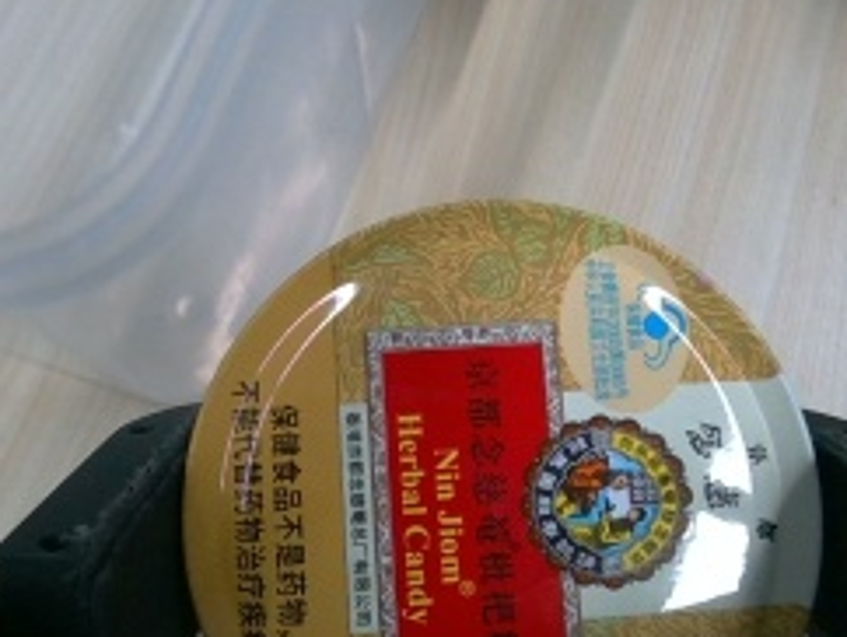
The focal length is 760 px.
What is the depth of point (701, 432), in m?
0.078
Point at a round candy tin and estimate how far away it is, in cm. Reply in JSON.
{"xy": [498, 502], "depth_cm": 7.8}
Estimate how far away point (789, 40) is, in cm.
23.2
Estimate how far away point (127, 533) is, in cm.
7.1
